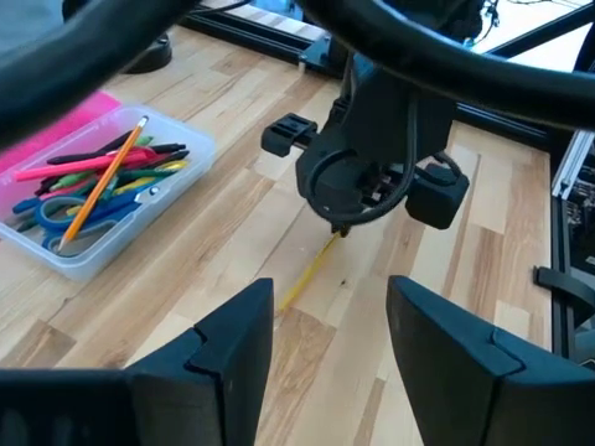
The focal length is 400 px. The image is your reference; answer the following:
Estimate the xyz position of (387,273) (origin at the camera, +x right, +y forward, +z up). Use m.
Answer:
(0.091, 0.407, -0.051)

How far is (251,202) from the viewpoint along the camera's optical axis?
0.450 meters

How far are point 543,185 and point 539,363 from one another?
58.6cm

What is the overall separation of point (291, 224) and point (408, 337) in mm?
347

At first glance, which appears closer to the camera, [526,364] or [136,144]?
[526,364]

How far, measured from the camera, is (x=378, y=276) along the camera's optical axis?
1.316 ft

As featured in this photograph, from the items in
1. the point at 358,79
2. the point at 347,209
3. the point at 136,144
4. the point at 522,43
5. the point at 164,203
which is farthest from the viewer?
the point at 522,43

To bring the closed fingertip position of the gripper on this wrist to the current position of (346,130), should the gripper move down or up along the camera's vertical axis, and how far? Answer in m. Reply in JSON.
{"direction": "up", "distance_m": 0.076}

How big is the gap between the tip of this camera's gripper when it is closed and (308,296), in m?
0.268

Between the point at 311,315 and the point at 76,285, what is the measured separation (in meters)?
0.208

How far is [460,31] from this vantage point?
254 millimetres

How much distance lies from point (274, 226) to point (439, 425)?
0.359 m

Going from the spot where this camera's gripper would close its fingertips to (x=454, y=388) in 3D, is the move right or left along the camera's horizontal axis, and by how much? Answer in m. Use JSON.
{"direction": "right", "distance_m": 0.018}

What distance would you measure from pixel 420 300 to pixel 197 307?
0.291 metres

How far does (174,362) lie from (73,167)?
407mm

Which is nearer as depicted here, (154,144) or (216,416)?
(216,416)

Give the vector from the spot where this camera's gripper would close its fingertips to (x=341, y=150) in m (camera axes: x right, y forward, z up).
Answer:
(0.022, 0.185, 0.073)

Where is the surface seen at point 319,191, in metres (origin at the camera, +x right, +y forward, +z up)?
(0.016, 0.299, 0.023)

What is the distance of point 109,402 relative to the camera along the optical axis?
34mm

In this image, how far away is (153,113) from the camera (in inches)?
18.88

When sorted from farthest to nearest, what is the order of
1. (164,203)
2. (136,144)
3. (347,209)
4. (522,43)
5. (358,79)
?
(522,43)
(136,144)
(164,203)
(347,209)
(358,79)

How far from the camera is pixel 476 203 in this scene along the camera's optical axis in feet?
1.659

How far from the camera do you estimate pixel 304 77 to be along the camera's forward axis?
675 mm

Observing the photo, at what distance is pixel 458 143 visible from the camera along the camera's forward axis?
0.600 metres

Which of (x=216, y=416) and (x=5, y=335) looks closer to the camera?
(x=216, y=416)

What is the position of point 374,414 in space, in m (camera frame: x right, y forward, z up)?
(0.060, 0.307, -0.148)

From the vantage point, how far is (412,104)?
0.226m
